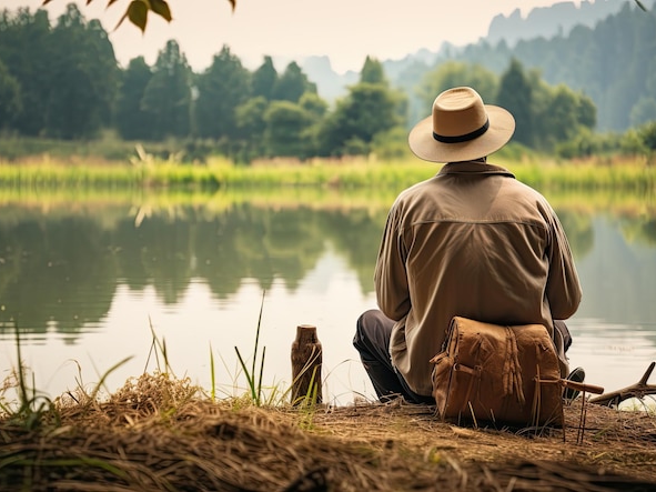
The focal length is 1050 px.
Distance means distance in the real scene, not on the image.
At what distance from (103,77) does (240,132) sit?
4988mm

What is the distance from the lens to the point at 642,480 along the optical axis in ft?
6.16

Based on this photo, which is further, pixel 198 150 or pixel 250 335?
pixel 198 150

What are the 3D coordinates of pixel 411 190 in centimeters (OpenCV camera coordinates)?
(29, -19, 358)

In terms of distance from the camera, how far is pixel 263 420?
2360 mm

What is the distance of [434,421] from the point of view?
3483 mm

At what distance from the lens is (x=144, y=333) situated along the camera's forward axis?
339 inches

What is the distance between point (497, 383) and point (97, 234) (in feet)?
48.7

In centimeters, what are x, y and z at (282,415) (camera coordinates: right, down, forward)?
(-14, 51, 314)

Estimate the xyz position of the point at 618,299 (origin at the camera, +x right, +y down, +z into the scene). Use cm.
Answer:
(296, 54, 1066)

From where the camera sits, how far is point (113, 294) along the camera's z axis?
34.8 feet

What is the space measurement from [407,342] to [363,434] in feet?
2.06

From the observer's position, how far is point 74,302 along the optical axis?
1014 cm

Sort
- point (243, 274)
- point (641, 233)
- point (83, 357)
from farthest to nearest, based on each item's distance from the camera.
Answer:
1. point (641, 233)
2. point (243, 274)
3. point (83, 357)

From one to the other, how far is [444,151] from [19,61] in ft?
115

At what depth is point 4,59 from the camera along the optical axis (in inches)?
1415

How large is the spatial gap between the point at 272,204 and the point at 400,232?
914 inches

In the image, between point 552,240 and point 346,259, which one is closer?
point 552,240

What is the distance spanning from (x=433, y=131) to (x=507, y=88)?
34.9m

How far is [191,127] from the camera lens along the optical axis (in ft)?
117

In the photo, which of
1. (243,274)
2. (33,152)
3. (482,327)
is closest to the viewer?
(482,327)

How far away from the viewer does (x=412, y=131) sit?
3.91 meters

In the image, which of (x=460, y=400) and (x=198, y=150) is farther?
(x=198, y=150)
